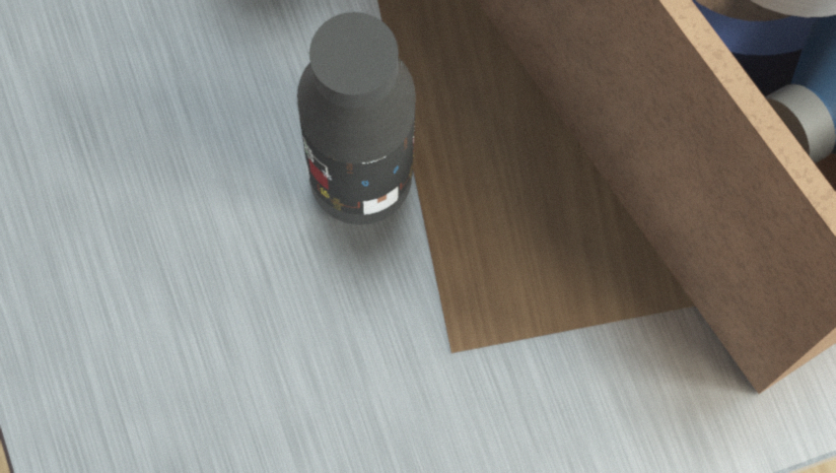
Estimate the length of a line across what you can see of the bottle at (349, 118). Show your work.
True size ~ 4.1 cm
Opposite edges: (300, 118), (414, 118)
Size in pixels = 414 - 300 = 114 px
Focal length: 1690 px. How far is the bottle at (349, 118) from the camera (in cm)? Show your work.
Distance = focal length * true size / size in pixels = 1690 * 4.1 / 114 = 60.8 cm
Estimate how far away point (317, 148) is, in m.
0.61
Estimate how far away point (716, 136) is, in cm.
55.7
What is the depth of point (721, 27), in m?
0.66
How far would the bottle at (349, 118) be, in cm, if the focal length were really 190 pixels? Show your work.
Distance = focal length * true size / size in pixels = 190 * 4.1 / 114 = 6.8 cm
